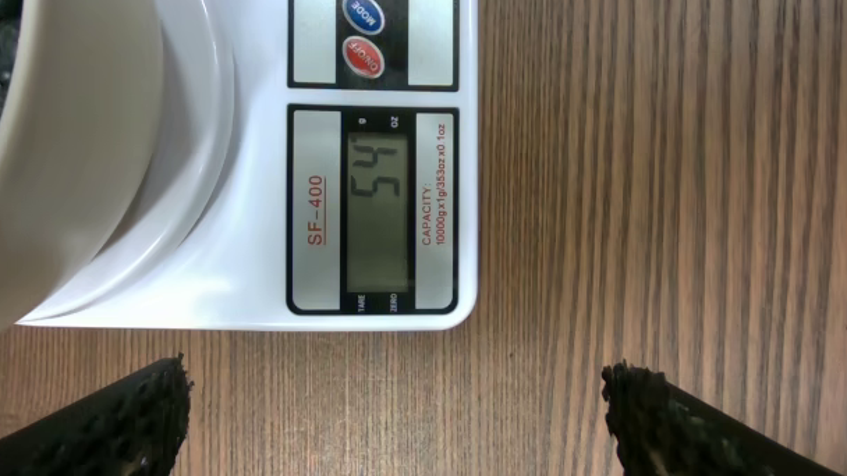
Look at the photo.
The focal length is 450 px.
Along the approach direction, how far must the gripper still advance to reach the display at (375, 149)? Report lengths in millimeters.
about 73 millimeters

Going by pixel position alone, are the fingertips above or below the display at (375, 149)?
below

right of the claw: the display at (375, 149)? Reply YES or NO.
NO

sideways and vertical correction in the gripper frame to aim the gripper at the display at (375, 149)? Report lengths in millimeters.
left: 11 millimeters; up: 30 millimeters

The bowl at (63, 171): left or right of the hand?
left

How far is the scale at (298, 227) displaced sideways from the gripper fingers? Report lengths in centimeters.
left: 3.5 centimeters

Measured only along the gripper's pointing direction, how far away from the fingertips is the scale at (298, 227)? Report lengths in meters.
about 0.060 meters

